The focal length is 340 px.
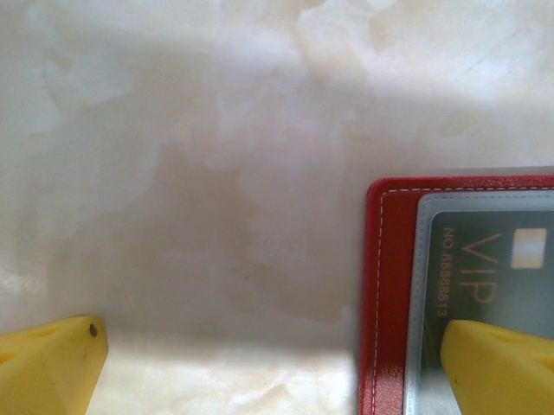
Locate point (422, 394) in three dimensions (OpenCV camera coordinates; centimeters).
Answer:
(4.7, 5.7, 10.3)

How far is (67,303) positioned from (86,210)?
2.7cm

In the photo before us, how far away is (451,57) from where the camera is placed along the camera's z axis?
0.08m

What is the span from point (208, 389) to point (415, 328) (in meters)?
0.06

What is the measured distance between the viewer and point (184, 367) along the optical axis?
0.322ft

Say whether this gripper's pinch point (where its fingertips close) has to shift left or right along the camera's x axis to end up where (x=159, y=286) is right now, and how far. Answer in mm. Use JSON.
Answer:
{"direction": "left", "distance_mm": 31}

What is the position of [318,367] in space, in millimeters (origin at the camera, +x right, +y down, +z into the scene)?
(14, 47, 101)

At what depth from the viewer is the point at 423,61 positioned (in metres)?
0.08

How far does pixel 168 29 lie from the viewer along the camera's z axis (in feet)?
0.26

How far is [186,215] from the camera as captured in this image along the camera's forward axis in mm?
88

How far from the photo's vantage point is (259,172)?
3.44 inches

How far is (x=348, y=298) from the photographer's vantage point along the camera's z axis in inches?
3.81

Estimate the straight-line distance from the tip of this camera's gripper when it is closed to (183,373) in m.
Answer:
0.03

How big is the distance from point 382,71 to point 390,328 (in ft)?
0.23

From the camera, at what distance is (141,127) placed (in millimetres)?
83

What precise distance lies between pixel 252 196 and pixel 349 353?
0.06 m

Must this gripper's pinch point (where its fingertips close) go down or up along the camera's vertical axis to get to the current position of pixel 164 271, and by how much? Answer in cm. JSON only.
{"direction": "up", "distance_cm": 1.8}

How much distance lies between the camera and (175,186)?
0.09 m

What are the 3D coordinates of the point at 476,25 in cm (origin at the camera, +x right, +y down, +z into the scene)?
(5.1, -4.6, 8.3)

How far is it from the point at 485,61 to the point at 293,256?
0.07 metres

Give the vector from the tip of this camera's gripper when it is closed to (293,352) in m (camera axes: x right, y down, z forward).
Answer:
(0.006, 0.007, 0.006)
